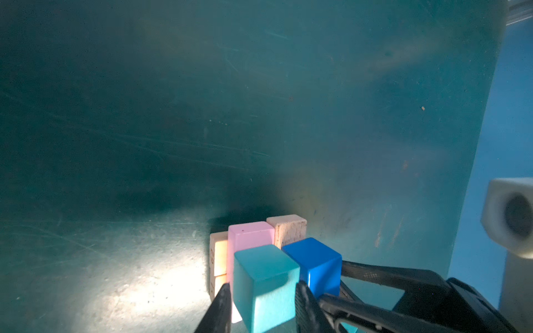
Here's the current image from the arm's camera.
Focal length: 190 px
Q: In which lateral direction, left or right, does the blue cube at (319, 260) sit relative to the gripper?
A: right
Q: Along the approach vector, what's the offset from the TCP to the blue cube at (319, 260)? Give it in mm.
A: 25 mm
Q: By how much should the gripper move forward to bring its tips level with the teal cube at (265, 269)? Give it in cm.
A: 1.1 cm
